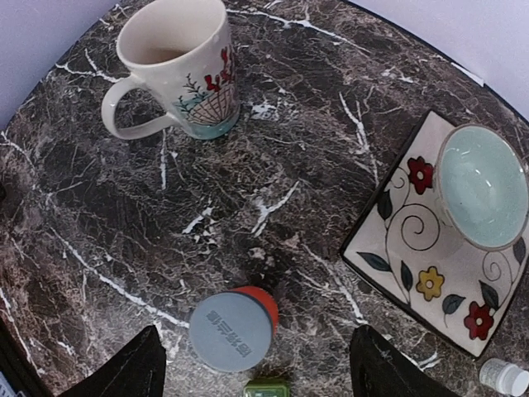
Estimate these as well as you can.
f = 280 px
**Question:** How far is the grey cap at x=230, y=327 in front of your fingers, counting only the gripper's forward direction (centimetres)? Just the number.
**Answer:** 4.6

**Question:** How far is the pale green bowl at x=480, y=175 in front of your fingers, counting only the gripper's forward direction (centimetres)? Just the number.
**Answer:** 15.3

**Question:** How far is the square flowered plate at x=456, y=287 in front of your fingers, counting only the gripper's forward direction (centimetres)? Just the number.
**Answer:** 10.9

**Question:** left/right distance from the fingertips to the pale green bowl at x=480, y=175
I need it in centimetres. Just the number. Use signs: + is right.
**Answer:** 22.8

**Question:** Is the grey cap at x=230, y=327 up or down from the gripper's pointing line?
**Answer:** down

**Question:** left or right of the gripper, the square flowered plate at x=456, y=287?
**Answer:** right

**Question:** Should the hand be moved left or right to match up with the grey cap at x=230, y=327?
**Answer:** left

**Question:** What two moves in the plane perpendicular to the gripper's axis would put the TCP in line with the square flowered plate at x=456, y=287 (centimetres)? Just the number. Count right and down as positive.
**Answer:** (20.6, 9.5)

